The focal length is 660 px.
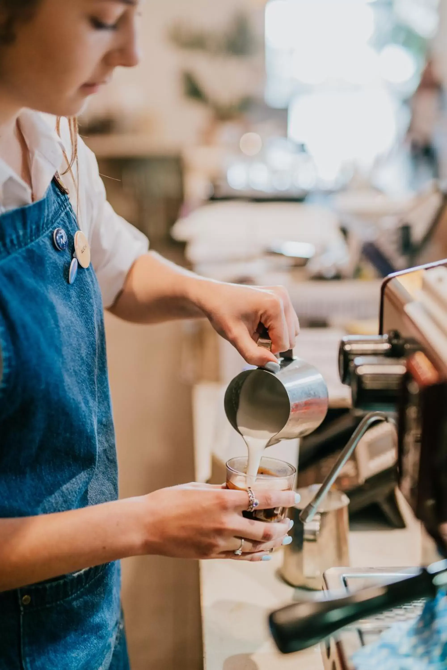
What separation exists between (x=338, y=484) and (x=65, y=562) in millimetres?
653

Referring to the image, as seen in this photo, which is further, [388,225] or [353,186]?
[353,186]

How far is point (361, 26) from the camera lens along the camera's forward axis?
485 centimetres

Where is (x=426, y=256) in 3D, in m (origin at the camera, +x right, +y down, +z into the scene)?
(0.72, -0.28, 2.34)

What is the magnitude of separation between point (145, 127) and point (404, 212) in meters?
3.45

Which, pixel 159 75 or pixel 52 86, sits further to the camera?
pixel 159 75

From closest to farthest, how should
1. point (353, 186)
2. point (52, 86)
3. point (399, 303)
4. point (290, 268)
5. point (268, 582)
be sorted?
point (52, 86) < point (399, 303) < point (268, 582) < point (290, 268) < point (353, 186)

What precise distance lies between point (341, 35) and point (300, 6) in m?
0.37

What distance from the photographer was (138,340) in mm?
4172

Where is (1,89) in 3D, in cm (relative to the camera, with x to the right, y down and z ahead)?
(-24, -26, 71)

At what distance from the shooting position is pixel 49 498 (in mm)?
767

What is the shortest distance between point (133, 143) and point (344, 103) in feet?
5.39

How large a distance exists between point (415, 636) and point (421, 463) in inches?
7.3

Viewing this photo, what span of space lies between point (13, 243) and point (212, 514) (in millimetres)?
362

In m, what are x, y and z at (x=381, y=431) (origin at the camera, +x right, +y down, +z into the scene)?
(0.30, 0.18, 1.26)

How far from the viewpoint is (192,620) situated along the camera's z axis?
7.04 ft

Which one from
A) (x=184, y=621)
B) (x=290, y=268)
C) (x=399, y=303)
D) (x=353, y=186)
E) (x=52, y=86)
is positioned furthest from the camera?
(x=353, y=186)

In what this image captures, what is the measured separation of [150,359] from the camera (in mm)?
3914

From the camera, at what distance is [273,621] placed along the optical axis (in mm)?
551

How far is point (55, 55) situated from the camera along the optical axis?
0.65 metres

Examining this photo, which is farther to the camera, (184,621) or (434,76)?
(434,76)

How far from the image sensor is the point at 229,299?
0.99 metres

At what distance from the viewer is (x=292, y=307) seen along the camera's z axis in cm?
100
